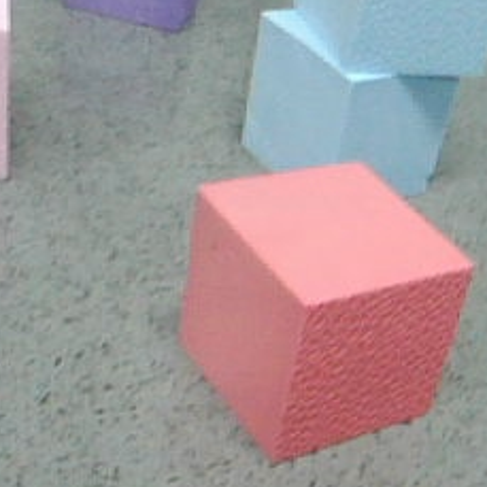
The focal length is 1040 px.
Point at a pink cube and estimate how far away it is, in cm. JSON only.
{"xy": [324, 292], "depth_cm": 27.9}
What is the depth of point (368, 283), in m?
0.286
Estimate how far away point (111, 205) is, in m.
0.396
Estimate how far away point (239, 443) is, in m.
0.311
